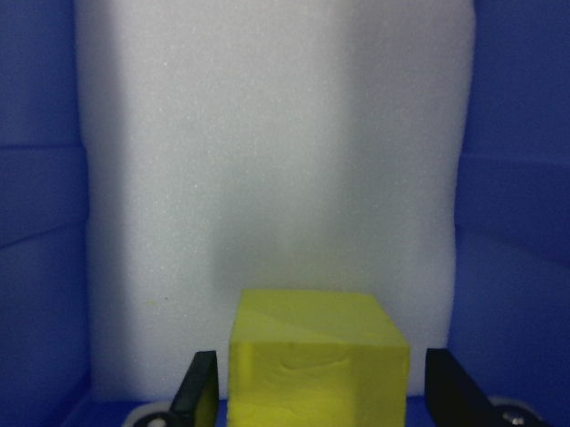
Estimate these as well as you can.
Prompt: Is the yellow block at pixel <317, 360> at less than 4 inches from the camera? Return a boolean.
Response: False

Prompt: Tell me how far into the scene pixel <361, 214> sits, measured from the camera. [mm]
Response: 194 millimetres.

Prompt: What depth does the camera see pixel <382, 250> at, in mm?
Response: 196 millimetres.

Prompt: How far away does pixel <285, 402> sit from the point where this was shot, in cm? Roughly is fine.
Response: 14 centimetres.

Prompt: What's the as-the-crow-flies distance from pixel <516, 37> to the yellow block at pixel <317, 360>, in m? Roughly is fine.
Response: 0.14 metres.

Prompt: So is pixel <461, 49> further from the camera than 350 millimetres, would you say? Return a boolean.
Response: False

